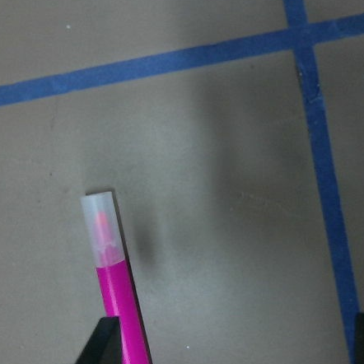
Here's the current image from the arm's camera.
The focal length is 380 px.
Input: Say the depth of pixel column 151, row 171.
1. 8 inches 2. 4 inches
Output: 1
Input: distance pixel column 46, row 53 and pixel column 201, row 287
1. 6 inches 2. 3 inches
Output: 1
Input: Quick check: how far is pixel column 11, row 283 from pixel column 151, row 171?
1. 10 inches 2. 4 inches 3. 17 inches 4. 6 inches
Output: 2
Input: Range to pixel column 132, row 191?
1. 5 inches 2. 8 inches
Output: 2
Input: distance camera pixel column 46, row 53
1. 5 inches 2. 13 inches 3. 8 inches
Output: 3
